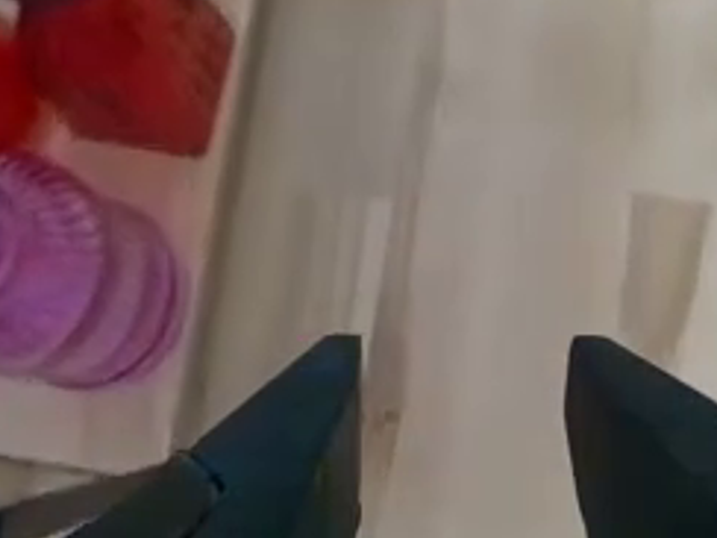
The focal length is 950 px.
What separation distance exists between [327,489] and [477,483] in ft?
0.98

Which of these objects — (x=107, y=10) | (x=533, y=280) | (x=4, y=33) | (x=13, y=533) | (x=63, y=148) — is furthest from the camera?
(x=533, y=280)

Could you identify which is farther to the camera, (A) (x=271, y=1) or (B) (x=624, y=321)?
(A) (x=271, y=1)

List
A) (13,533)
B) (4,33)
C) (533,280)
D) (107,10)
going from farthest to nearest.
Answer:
1. (533,280)
2. (4,33)
3. (107,10)
4. (13,533)

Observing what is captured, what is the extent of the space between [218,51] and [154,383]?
4.63 inches

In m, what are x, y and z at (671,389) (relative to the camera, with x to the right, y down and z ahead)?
(0.029, 0.011, 0.089)

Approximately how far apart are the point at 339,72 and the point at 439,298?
0.10 meters

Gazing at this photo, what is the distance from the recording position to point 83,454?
1.089 ft

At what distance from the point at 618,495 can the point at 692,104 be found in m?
0.33

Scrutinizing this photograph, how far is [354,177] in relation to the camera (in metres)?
0.39

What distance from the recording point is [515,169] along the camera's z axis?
1.254 ft

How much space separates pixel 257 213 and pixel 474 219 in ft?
0.29

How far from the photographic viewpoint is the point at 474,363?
37.2cm

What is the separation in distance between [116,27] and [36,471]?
0.16m

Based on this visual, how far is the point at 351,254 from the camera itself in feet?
1.25

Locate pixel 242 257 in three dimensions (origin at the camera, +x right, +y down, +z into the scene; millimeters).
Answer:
(-46, -5, 385)

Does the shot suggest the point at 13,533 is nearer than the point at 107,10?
Yes

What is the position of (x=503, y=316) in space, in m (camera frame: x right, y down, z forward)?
(0.057, 0.018, 0.374)

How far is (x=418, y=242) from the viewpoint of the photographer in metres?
0.38

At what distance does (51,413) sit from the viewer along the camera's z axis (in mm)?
335

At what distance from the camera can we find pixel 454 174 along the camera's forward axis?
1.259ft

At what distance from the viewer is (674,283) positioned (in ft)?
1.22

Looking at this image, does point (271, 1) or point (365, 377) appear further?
point (271, 1)
